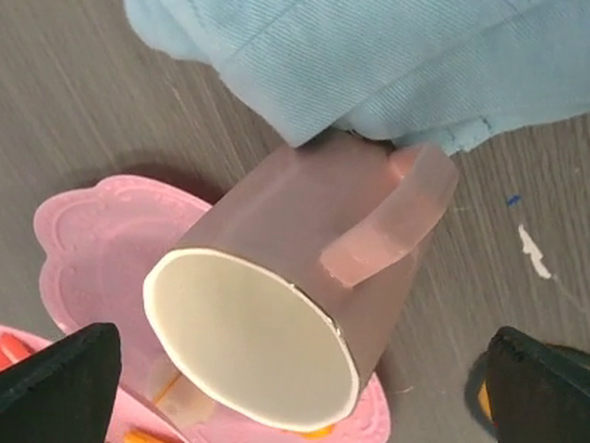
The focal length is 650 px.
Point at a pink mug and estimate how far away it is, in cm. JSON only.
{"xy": [308, 284], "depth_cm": 18.6}
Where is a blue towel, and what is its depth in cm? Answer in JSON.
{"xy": [443, 21], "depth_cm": 19.7}
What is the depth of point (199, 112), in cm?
31.5
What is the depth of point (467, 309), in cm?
31.4
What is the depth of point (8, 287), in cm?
53.5
